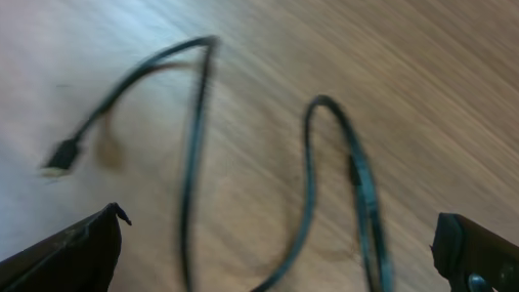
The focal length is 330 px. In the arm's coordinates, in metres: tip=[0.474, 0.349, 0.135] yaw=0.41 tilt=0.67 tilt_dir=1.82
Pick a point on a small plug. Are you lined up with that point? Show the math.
Small plug: at (56, 167)
Spot straight below the gripper: (258, 202)
Offset right in the picture ≈ -0.137 m
Offset up in the picture ≈ 0.024 m
Picture right, in the arm's axes = (cos(yaw), sin(yaw)) = (cos(0.41), sin(0.41)) = (0.917, 0.399)
Picture up, in the arm's axes = (-sin(yaw), cos(yaw)) = (-0.399, 0.917)
Move = offset right × picture right + offset up × picture up = -0.137 × (0.917, 0.399) + 0.024 × (-0.399, 0.917) = (-0.135, -0.033) m
New position = tip + move = (0.474, 0.349) + (-0.135, -0.033) = (0.339, 0.316) m
Length of the move = √((-0.135)² + (-0.033)²) = 0.139 m
Lined up (within 0.02 m)? 0.139 ≥ 0.02, so no
